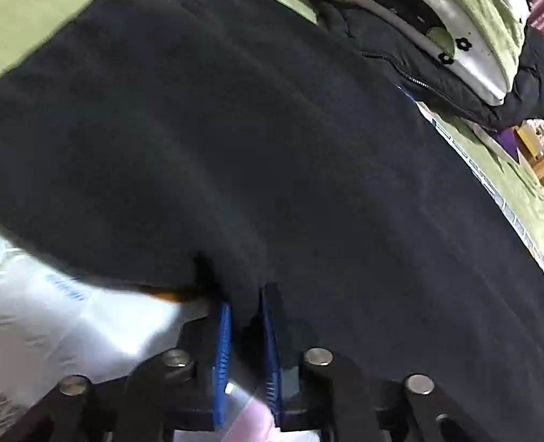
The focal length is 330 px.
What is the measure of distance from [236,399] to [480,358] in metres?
0.180

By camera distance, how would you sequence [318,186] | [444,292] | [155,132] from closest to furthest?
[155,132] → [318,186] → [444,292]

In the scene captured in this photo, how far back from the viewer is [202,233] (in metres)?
0.122

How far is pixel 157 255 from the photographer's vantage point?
0.117 metres

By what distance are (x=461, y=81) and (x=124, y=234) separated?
0.542 meters

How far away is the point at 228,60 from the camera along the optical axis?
0.166m

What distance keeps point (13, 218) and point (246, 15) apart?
0.254m

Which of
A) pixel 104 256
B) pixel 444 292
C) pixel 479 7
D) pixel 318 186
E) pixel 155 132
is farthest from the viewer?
pixel 479 7

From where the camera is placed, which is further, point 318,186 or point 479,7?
point 479,7

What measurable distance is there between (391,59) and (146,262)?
0.418m

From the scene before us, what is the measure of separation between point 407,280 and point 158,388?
0.151 meters

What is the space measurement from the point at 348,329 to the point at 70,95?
167mm

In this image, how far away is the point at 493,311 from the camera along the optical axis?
0.215 m

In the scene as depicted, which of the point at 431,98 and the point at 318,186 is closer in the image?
the point at 318,186

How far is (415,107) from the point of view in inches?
12.05

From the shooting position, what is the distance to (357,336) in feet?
0.490

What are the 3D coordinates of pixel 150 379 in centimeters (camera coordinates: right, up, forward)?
(-2.8, -3.8, 6.8)

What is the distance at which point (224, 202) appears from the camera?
0.139 meters

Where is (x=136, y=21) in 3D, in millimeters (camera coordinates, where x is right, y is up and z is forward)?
(-71, 107, 144)

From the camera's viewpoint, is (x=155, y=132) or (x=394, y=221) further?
(x=394, y=221)

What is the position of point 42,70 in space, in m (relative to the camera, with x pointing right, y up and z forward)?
(-0.107, 0.071, 0.117)

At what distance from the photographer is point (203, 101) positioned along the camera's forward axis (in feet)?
0.508

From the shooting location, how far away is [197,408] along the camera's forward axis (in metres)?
0.065
